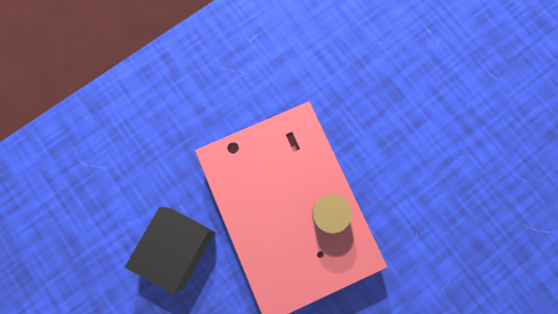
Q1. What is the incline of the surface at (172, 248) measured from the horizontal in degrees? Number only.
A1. 0

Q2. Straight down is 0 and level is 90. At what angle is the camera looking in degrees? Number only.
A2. 12

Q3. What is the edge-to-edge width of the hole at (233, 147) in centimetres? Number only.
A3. 0.8

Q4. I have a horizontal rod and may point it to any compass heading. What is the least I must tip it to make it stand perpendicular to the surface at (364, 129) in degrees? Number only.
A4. 90

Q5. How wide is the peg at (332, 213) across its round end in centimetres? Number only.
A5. 2.6

